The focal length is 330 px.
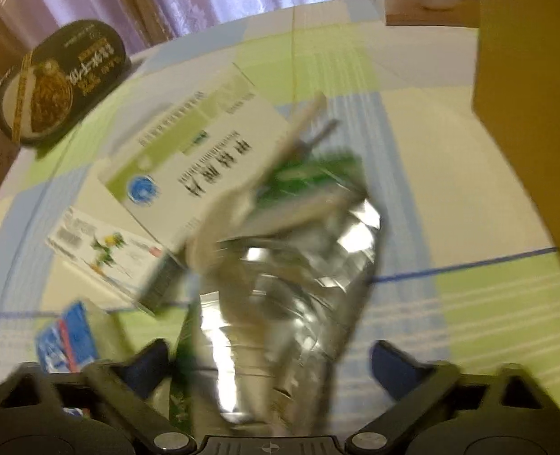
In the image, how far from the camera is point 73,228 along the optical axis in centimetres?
22.4

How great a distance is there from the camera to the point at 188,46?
0.437 m

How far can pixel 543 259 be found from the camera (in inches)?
6.11

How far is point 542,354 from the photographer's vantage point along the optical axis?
0.417 ft

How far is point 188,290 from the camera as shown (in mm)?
200

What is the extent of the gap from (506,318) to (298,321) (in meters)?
0.116

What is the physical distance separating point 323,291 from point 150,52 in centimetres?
51.4

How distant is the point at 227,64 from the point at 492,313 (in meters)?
0.363

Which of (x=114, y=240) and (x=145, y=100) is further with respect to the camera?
(x=145, y=100)

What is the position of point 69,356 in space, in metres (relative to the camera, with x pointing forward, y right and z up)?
(0.156, -0.121, -0.071)

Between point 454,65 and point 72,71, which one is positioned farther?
point 72,71

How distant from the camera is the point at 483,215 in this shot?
0.182 metres

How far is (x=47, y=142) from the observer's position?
36.2cm

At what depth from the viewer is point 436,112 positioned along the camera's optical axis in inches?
9.51

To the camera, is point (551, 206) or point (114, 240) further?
point (114, 240)

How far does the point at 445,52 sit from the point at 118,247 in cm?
35.6

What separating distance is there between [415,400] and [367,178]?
168mm

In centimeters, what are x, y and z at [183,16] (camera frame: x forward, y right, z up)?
(110.9, -36.7, 84.8)

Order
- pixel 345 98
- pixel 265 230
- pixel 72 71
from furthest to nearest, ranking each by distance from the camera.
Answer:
pixel 72 71
pixel 345 98
pixel 265 230

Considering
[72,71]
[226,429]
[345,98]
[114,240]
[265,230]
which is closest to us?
[226,429]

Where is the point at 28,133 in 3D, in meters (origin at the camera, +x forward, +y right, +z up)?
(0.338, -0.323, 0.132)

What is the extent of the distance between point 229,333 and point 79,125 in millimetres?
410

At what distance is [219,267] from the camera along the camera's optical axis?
13.3cm
